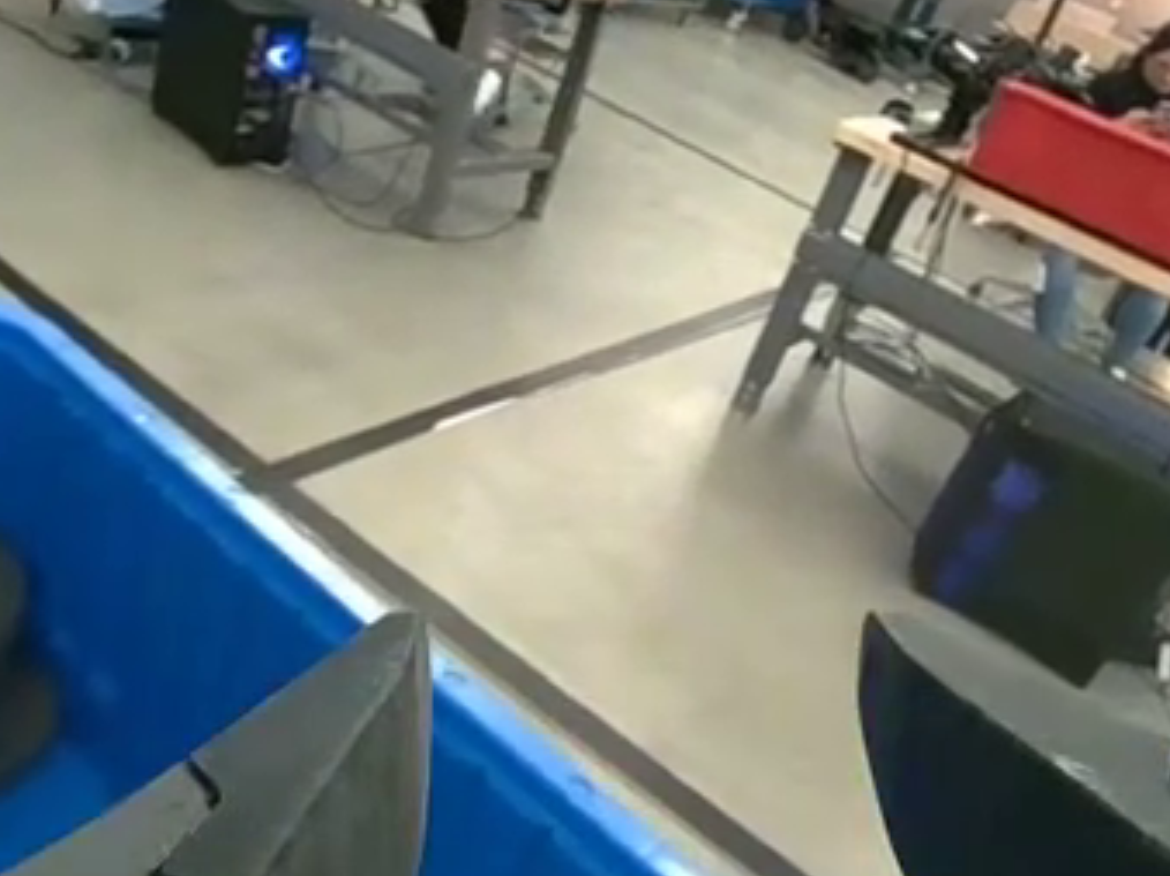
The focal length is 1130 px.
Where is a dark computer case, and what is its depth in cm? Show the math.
Location: (1060, 534)
Opposite edges: (953, 475), (1166, 598)
Span in the image = √((1166 - 953)² + (598 - 475)²) = 246 px
Real span ≈ 51.7 cm
Distance = focal length × real span / span in the image = 1130 × 51.7 / 246 = 237.5 cm
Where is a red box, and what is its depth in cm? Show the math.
Location: (1060, 157)
Opposite edges: (1084, 228), (1128, 130)
Span in the image = √((1128 - 1084)² + (228 - 130)²) = 107 px
Real span ≈ 22.2 cm
Distance = focal length × real span / span in the image = 1130 × 22.2 / 107 = 234.4 cm
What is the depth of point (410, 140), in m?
3.961
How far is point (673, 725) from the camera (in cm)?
208.1
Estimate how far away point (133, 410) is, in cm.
51.1
